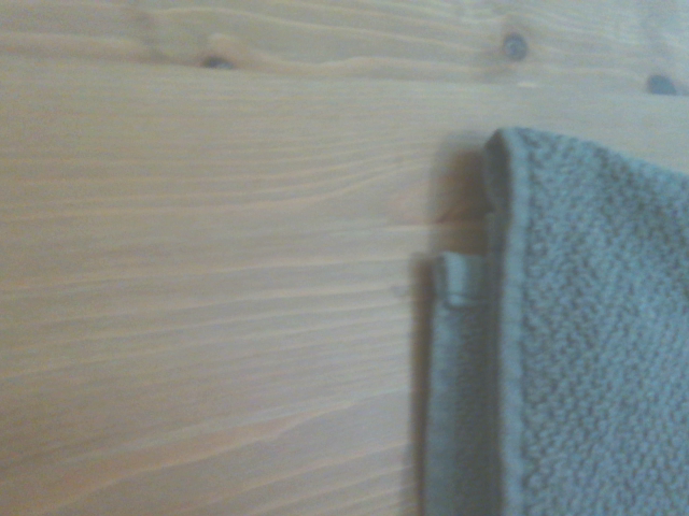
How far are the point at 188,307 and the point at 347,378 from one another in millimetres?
48

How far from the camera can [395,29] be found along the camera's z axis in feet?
0.69

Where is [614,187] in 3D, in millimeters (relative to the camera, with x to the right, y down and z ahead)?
(92, -26, 221)

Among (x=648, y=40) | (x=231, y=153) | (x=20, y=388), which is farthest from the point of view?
(x=648, y=40)

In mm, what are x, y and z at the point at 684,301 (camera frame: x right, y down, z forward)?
(117, 12, 225)

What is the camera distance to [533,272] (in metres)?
0.20

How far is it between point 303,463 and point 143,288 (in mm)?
60

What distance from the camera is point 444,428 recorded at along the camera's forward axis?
189 mm

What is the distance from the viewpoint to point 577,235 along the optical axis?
20.8 cm

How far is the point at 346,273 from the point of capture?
18.6 cm

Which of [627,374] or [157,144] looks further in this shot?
[627,374]

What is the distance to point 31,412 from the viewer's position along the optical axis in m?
0.14

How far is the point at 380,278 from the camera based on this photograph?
0.19 meters

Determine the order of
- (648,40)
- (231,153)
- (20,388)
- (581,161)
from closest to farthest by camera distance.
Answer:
(20,388) < (231,153) < (581,161) < (648,40)

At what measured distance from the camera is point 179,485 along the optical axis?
15.4 centimetres

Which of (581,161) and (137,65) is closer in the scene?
(137,65)

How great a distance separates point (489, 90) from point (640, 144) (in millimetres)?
75

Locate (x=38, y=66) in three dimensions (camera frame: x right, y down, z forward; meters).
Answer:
(-0.072, -0.048, 0.157)

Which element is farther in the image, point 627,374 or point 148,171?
point 627,374

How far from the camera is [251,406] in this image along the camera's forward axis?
166 mm

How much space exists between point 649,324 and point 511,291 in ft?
0.18

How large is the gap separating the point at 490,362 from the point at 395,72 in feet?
0.31

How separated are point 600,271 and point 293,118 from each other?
10.8cm
